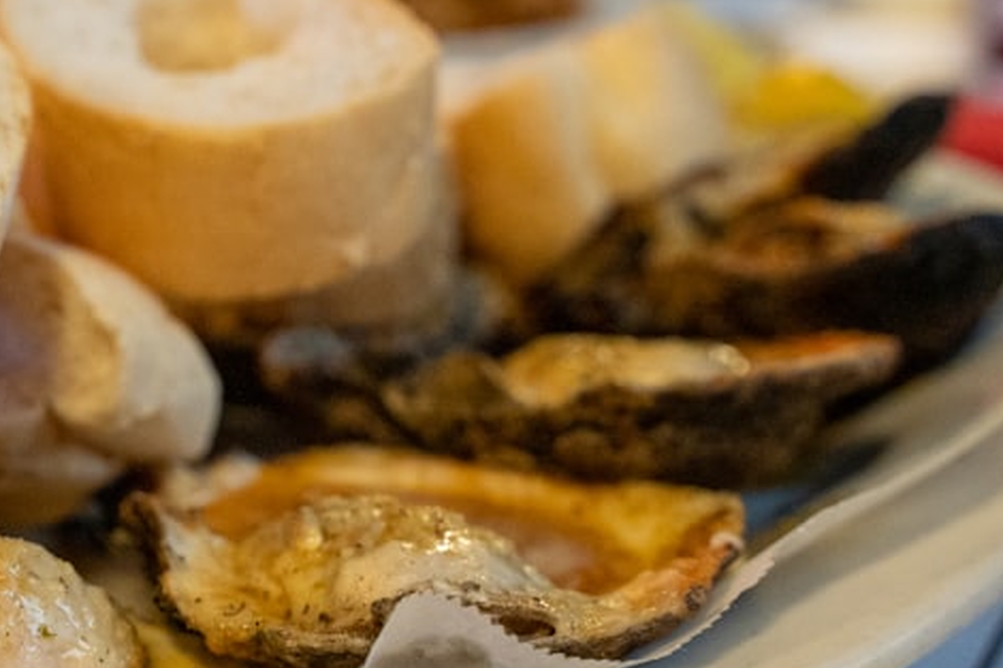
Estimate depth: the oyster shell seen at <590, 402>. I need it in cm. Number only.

36.2

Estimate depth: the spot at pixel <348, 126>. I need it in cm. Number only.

37.5

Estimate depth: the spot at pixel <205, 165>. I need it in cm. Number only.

37.5

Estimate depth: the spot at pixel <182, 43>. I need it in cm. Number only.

41.4

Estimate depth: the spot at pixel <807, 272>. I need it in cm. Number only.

39.0

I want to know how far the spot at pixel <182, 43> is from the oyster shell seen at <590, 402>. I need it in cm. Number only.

9.6

